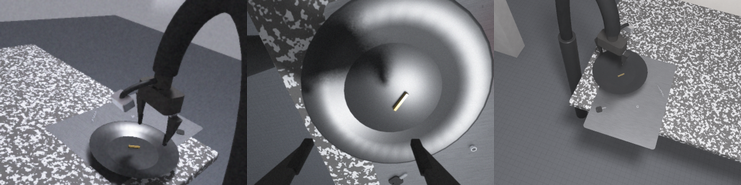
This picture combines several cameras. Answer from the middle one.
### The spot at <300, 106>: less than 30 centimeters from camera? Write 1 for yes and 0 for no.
1

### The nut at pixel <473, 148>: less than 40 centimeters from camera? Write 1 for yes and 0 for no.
1

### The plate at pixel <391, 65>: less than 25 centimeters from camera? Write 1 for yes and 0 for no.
1

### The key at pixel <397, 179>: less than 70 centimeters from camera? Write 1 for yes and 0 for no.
1

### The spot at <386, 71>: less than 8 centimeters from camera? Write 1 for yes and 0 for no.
0

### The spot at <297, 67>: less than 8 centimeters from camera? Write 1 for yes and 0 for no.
0

